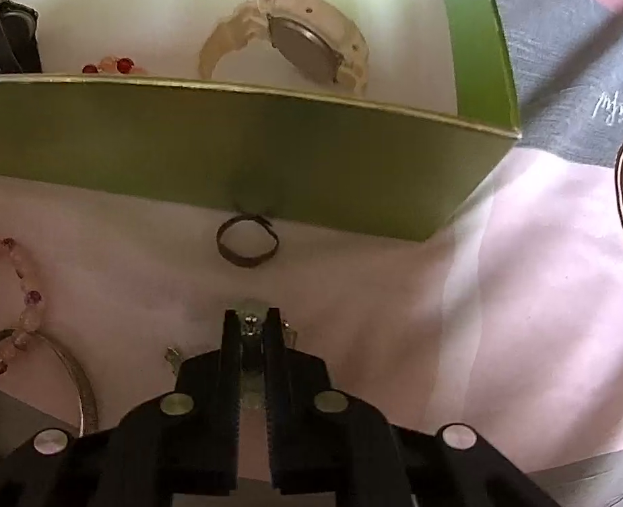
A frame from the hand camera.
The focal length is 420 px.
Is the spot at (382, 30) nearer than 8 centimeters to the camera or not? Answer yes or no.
No
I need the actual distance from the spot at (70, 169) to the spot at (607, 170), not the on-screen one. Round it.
24 centimeters
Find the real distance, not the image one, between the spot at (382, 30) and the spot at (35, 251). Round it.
18 centimeters
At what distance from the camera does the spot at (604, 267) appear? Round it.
15 centimeters
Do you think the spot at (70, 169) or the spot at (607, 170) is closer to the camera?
The spot at (70, 169)
